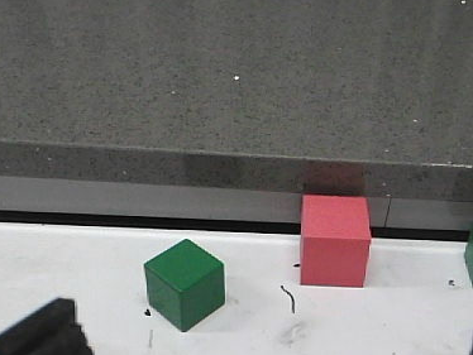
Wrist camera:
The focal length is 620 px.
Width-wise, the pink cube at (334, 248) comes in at 5.9 centimeters.
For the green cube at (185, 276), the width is 7.0 centimeters.
